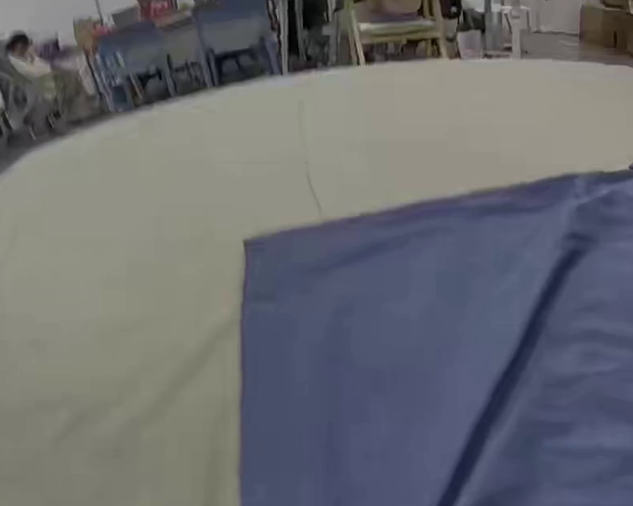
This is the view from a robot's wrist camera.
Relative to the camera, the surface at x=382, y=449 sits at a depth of twenty-five centimetres.
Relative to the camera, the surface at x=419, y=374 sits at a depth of twenty-nine centimetres.
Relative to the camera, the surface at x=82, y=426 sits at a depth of thirty centimetres.
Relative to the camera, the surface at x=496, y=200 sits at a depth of forty-seven centimetres.
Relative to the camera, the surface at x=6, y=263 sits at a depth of fifty-nine centimetres.
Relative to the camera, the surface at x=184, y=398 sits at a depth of thirty-one centimetres.
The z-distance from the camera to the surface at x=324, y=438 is twenty-six centimetres.
